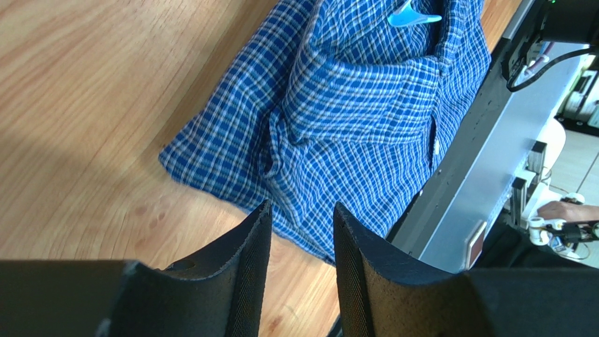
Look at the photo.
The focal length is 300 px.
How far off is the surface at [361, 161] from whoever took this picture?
Roughly 20 centimetres.
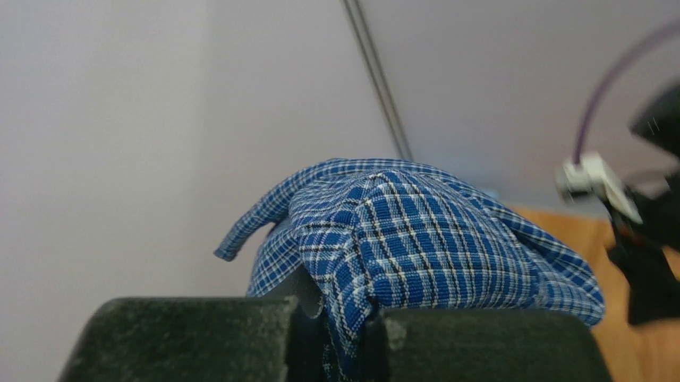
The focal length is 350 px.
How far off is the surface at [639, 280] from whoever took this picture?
Roughly 32 centimetres.
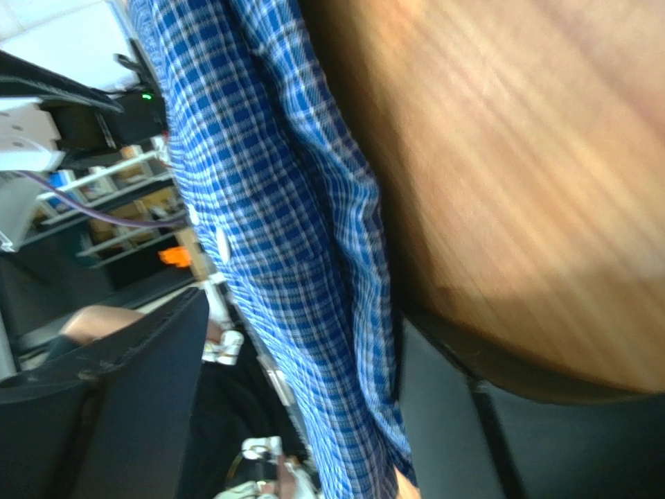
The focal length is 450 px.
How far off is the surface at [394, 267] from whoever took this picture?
Roughly 14 centimetres.
